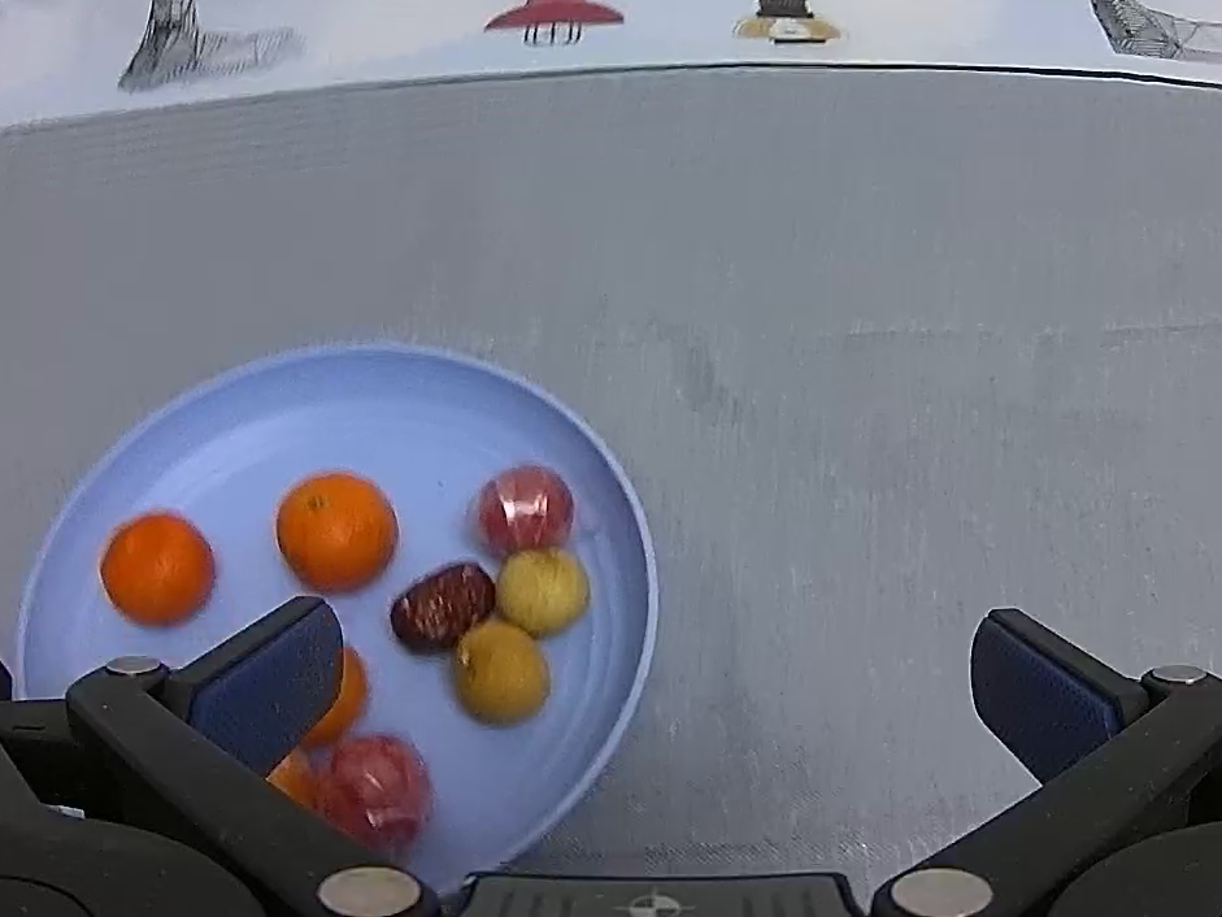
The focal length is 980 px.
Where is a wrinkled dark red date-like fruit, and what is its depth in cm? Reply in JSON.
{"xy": [446, 600], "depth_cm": 27.1}
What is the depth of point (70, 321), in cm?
38.0
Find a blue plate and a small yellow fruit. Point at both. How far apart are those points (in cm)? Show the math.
Blue plate: pixel (431, 424), depth: about 32.8 cm
Small yellow fruit: pixel (539, 594), depth: about 26.8 cm
Difference across the image: about 6.3 cm
Depth difference = 32.8 - 26.8 = 6.0 cm
Straight-line distance = sqrt(difference across the image^2 + depth difference^2) = sqrt(6.3^2 + 6.0^2) = 8.7 cm
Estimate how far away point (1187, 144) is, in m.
0.47
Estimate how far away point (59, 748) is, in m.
0.08
